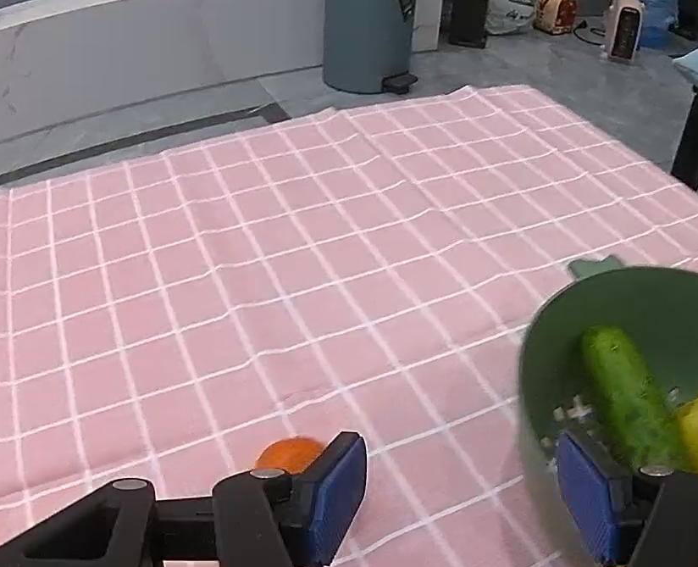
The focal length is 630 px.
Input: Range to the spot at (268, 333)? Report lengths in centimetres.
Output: The camera is 39.6 cm from the spot at (268, 333).
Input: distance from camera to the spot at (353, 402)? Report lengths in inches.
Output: 13.9 in from the camera.
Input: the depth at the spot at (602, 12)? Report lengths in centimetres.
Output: Roughly 223.5 cm from the viewpoint.
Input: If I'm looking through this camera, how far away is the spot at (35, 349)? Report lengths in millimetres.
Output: The depth is 383 mm.
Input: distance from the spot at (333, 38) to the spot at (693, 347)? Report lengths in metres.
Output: I'd say 1.500 m.
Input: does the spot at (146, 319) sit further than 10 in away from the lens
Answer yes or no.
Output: Yes
